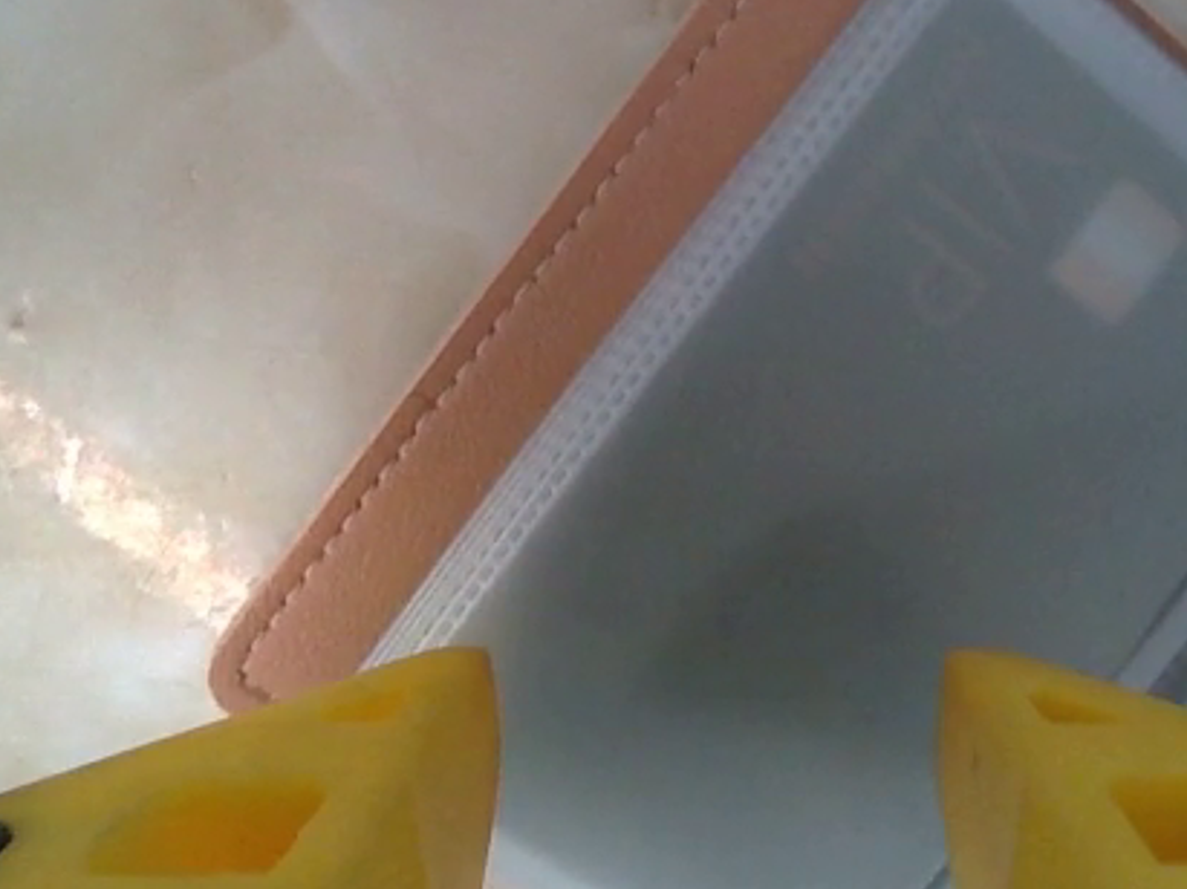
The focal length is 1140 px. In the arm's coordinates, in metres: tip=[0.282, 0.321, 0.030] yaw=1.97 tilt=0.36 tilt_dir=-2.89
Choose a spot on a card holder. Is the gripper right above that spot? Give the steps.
Card holder: pixel (657, 220)
Going straight down, the gripper lands at: (714, 660)
Gap right in the image ~ -0.005 m
Gap up in the image ~ 0.040 m
Image right, in the arm's axes = (cos(yaw), sin(yaw)) = (cos(1.97), sin(1.97)) = (-0.389, 0.921)
Image up, in the arm's axes = (-sin(yaw), cos(yaw)) = (-0.921, -0.389)
Move = gap right * image right + gap up * image up = -0.005 * (-0.389, 0.921) + 0.040 * (-0.921, -0.389) = (-0.035, -0.020) m
New position = tip + move = (0.282, 0.321) + (-0.035, -0.020) = (0.247, 0.301) m
Distance to move = sqrt((-0.035)**2 + (-0.020)**2) = 0.040 m
Lined up (within 0.02 m)? 0.040 >= 0.02, so no
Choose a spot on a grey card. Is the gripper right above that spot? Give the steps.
Grey card: pixel (1000, 324)
Going straight down, the gripper lands at: (714, 660)
Gap right in the image ~ 0.025 m
Gap up in the image ~ 0.031 m
Image right, in the arm's axes = (cos(yaw), sin(yaw)) = (cos(1.97), sin(1.97)) = (-0.389, 0.921)
Image up, in the arm's axes = (-sin(yaw), cos(yaw)) = (-0.921, -0.389)
Move = gap right * image right + gap up * image up = 0.025 * (-0.389, 0.921) + 0.031 * (-0.921, -0.389) = (-0.038, 0.011) m
New position = tip + move = (0.282, 0.321) + (-0.038, 0.011) = (0.244, 0.332) m
Distance to move = sqrt((-0.038)**2 + 0.011**2) = 0.040 m
Lined up (within 0.02 m)? 0.040 >= 0.02, so no
